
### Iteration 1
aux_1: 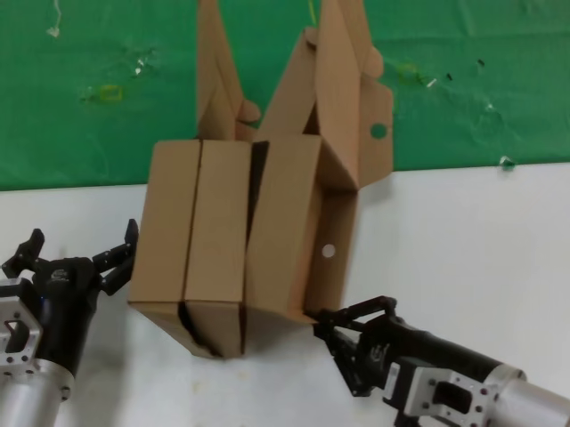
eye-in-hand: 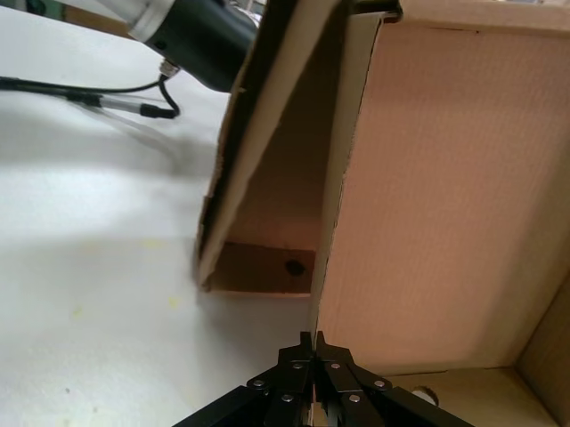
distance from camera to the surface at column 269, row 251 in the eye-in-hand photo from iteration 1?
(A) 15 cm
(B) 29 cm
(B) 29 cm
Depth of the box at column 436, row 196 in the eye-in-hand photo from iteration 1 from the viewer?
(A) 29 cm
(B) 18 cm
(B) 18 cm

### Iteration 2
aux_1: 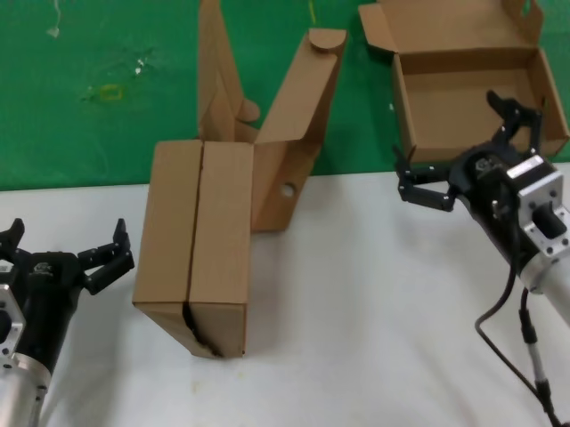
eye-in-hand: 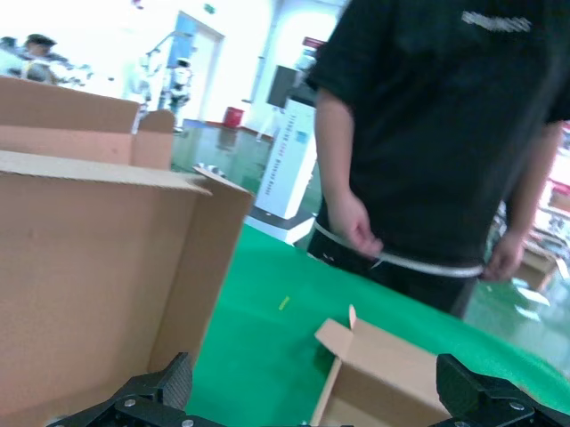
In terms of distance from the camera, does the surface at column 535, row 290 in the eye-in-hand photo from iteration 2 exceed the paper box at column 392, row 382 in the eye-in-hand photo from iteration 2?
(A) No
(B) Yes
(B) Yes
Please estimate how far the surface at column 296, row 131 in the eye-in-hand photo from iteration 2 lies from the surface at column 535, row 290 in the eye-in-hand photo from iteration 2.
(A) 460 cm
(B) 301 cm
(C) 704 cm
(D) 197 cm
(B) 301 cm
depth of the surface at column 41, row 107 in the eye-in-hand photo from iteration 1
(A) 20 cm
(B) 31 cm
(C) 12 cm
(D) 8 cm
(B) 31 cm
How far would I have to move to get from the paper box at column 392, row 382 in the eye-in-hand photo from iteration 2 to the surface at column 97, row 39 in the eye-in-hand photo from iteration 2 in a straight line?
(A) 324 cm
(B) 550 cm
(B) 550 cm
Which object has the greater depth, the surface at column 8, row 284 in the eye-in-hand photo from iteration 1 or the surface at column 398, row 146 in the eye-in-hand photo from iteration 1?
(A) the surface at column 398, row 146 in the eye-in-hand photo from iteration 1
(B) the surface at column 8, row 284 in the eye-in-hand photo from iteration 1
(B) the surface at column 8, row 284 in the eye-in-hand photo from iteration 1
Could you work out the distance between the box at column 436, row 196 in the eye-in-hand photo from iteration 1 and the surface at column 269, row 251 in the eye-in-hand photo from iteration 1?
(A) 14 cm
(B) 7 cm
(A) 14 cm
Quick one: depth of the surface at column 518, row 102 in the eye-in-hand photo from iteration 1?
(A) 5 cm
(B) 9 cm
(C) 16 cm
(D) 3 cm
(C) 16 cm
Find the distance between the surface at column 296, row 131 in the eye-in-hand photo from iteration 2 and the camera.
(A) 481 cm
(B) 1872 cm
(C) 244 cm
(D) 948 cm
(C) 244 cm
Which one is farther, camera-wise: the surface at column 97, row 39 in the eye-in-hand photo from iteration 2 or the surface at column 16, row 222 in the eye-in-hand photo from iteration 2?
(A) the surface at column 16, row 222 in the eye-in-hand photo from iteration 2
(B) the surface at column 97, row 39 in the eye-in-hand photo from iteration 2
(B) the surface at column 97, row 39 in the eye-in-hand photo from iteration 2
